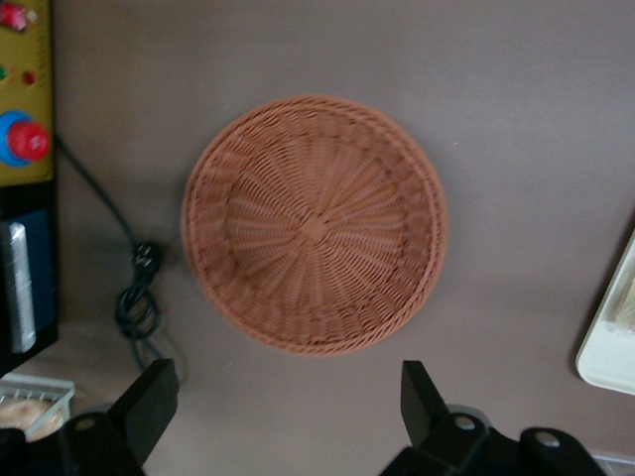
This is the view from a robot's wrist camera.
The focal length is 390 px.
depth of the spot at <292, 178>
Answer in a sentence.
From the look of it, the spot at <292, 178> is 0.450 m from the camera.

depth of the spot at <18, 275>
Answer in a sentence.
The camera is separated from the spot at <18, 275> by 0.414 m.

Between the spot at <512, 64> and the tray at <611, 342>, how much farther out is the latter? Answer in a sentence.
Depth-wise, the tray at <611, 342> exceeds the spot at <512, 64> by 0.064 m.

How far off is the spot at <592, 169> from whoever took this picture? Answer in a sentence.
The range from the camera to the spot at <592, 169> is 0.431 m.

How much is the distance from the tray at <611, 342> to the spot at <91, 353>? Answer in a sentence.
The distance separating the tray at <611, 342> and the spot at <91, 353> is roughly 0.700 m.

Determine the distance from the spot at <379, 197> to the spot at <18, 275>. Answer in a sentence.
The 3D distance between the spot at <379, 197> and the spot at <18, 275> comes to 0.406 m.

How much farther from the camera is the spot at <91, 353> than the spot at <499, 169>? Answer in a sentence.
Along the viewing axis, the spot at <91, 353> lies beyond the spot at <499, 169> by 0.114 m.

